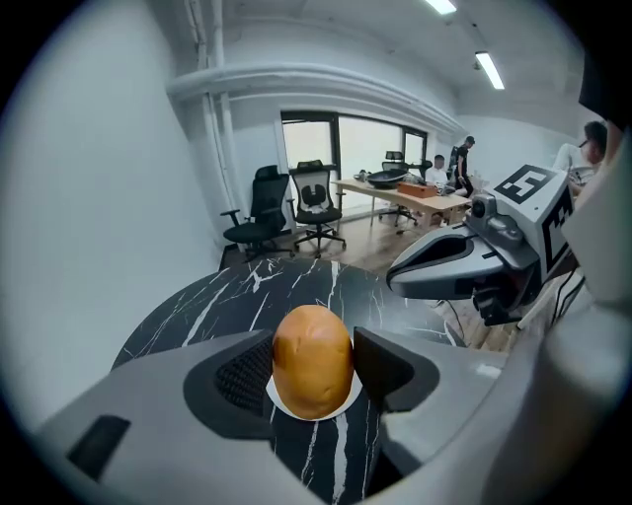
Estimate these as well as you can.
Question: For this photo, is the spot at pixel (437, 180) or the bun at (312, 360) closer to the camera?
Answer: bun at (312, 360)

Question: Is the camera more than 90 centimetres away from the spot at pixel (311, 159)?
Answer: yes

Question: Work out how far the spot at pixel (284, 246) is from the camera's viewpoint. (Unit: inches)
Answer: 81.4

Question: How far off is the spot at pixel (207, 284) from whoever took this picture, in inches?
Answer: 15.6

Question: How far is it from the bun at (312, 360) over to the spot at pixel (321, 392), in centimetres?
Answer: 2.0

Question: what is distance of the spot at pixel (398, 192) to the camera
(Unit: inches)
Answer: 42.5

